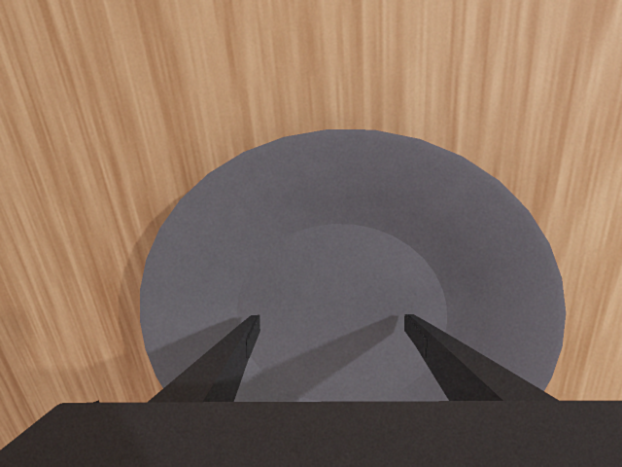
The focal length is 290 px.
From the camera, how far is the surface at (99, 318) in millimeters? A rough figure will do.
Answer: 174
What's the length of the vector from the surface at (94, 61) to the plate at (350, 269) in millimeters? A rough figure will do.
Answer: 151
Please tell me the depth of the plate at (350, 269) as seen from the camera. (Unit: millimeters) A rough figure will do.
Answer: 147
